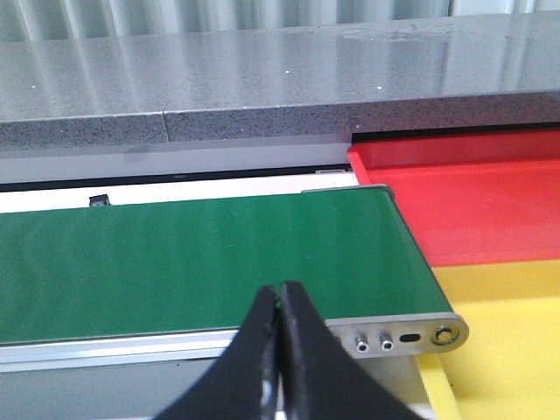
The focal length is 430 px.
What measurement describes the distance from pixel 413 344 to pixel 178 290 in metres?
0.144

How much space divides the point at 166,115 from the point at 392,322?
36.7 centimetres

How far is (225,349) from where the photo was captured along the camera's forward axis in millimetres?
81

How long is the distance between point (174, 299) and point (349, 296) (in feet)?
0.348

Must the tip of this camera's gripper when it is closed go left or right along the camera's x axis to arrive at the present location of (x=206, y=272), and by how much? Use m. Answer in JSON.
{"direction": "left", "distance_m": 0.050}

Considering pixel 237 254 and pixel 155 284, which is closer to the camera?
pixel 155 284

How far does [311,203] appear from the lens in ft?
1.154

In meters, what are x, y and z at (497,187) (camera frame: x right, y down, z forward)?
(0.249, -0.014, 0.492)

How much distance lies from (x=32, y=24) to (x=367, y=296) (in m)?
1.153

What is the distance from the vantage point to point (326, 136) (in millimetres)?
530

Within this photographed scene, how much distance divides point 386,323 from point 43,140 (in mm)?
461

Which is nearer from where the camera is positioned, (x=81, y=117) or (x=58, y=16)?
(x=81, y=117)

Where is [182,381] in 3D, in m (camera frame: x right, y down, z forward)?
(-0.056, 0.108, 0.257)

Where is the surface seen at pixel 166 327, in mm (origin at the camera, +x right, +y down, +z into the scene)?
(-63, 72, 245)

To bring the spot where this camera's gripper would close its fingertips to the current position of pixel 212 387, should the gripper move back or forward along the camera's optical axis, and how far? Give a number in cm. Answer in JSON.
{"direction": "back", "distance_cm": 4.8}

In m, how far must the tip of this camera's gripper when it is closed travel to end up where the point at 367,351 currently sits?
0.142

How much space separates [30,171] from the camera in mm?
554

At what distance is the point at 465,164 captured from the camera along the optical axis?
0.539 meters

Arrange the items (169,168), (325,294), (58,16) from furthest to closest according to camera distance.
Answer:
1. (58,16)
2. (169,168)
3. (325,294)

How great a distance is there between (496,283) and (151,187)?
39.9 cm

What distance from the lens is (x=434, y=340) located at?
9.51 inches

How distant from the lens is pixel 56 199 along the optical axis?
53.3cm

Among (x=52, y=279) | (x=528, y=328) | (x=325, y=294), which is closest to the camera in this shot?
(x=325, y=294)

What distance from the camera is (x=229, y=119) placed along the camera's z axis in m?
0.506

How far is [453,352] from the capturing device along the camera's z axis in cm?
30.0

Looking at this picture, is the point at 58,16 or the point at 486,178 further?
the point at 58,16

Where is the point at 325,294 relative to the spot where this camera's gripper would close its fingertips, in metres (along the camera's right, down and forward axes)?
(0.026, 0.025, 0.143)
